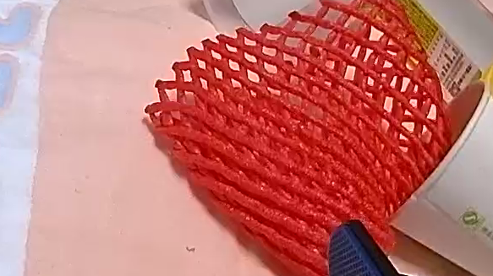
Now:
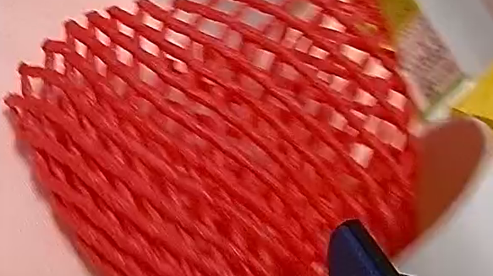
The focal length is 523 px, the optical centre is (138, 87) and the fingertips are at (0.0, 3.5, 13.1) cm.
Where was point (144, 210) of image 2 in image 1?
[264, 163]
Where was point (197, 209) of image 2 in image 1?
[301, 160]
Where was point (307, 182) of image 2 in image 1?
[372, 142]
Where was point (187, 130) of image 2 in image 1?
[286, 109]
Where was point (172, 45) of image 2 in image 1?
[265, 55]
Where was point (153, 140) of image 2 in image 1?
[263, 117]
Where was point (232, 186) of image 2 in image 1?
[322, 144]
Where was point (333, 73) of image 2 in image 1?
[380, 68]
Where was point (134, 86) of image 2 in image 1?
[244, 84]
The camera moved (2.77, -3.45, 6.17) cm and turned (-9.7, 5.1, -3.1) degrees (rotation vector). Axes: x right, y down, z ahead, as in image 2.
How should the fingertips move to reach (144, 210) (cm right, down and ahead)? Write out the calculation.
In image 1: (264, 163)
Lens distortion: small
Without the rotation = (264, 163) rotated by (9.7, -5.1, 3.1) degrees = (213, 79)
Shift in y = 79 − 210 = -131 px
Pixels from centre = 79 − 87 = -8 px
Depth = (focal length × move down − pixels from centre × move ahead) ÷ shift = (523 × (-3.45) − (-8) × 6.17) ÷ (-131) = (-1804.35 − (-49.36)) ÷ (-131) = -1754.99 ÷ (-131) = 13.4 cm
Right of the camera = (x − centre x) × depth ÷ focal length = (144 − 138) × 13.4 ÷ 523 = 0.2 cm
Down from the camera = (y − centre y) × depth ÷ focal length = (210 − 87) × 13.4 ÷ 523 = 3.2 cm
Offset = (right, down, depth) − fingertips = (0.2, 3.2, 13.4) − (0.0, 3.5, 13.1) = (0.2, -0.3, 0.3) cm
Is that point where the fingertips would close? yes
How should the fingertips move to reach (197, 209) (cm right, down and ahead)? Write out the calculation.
In image 1: (301, 160)
Lens distortion: small
Without the rotation = (301, 160) rotated by (9.7, -5.1, 3.1) degrees = (248, 77)
Shift in y = 77 − 209 = -132 px
Pixels from centre = 77 − 87 = -10 px
Depth = (focal length × move down − pixels from centre × move ahead) ÷ shift = (523 × (-3.45) − (-10) × 6.17) ÷ (-132) = (-1804.35 − (-61.7)) ÷ (-132) = -1742.65 ÷ (-132) = 13.2 cm
Right of the camera = (x − centre x) × depth ÷ focal length = (197 − 138) × 13.2 ÷ 523 = 1.5 cm
Down from the camera = (y − centre y) × depth ÷ focal length = (209 − 87) × 13.2 ÷ 523 = 3.1 cm
Offset = (right, down, depth) − fingertips = (1.5, 3.1, 13.2) − (0.0, 3.5, 13.1) = (1.5, -0.4, 0.1) cm
Is that point where the fingertips would close? yes
